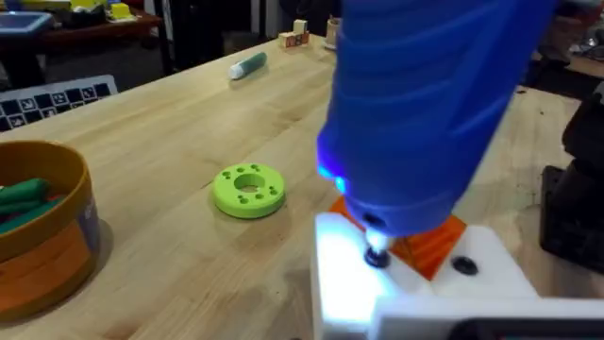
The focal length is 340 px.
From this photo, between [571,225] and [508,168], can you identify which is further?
[508,168]

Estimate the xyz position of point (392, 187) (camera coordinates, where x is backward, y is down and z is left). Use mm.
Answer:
(-110, 4, -30)

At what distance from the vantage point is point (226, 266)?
1.130ft

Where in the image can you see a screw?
(377, 257)

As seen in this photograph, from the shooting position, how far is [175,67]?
2892 mm

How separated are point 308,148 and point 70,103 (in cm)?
127.2

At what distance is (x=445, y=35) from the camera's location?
83 millimetres

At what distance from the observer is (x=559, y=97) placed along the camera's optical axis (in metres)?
0.798

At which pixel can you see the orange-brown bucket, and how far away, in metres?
(47,235), 0.255 metres

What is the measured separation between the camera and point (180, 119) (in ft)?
1.887

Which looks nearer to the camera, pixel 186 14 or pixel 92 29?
pixel 92 29

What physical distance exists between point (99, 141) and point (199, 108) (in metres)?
0.174

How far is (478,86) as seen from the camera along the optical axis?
88 millimetres

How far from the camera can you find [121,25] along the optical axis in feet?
4.448

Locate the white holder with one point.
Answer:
[415, 283]

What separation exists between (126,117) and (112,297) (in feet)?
1.146

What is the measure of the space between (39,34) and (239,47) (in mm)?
1269

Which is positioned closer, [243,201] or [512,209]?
[243,201]

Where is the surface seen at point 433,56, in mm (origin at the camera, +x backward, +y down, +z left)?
(-85, -29, -33)

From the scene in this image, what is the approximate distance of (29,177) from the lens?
338 millimetres

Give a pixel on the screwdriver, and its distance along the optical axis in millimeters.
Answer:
[425,113], 92 millimeters
